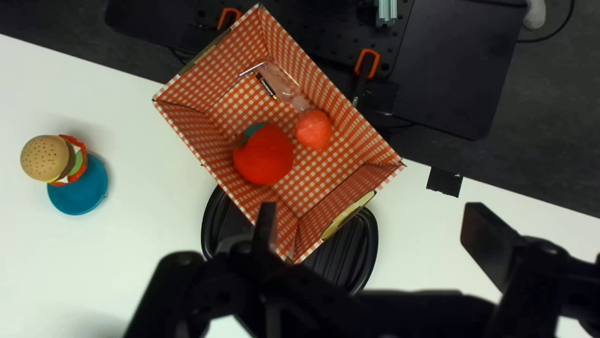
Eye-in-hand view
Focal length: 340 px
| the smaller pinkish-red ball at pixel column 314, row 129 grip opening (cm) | 4.9 |
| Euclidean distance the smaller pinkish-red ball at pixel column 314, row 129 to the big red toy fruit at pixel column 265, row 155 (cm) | 7.4 |
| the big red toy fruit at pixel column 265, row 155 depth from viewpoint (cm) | 42.9 |
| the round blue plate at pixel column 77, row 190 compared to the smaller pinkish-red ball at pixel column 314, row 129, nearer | smaller pinkish-red ball |
